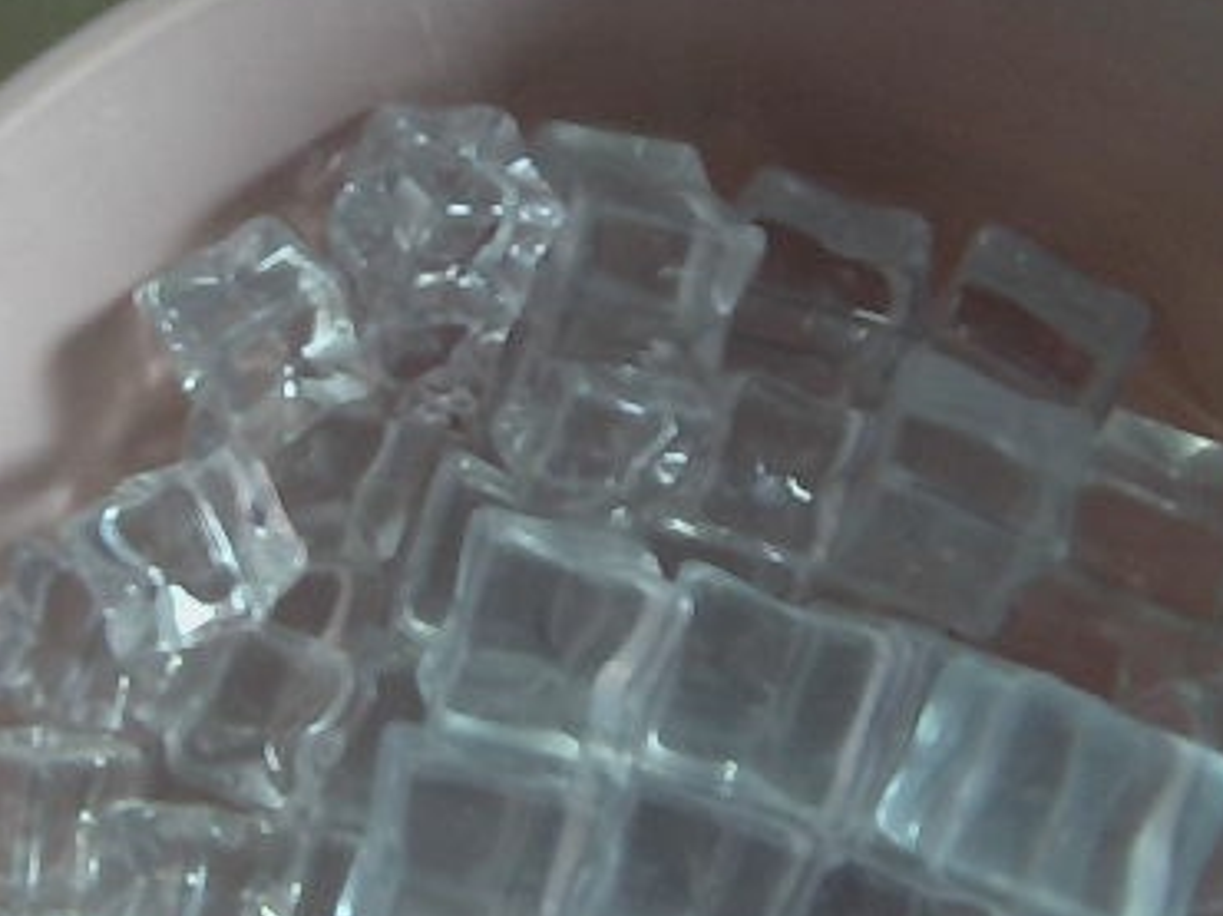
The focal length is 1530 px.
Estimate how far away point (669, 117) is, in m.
0.18
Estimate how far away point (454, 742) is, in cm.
16.8
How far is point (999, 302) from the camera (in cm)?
18.1
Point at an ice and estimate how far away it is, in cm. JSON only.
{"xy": [1042, 798], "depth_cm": 14.8}
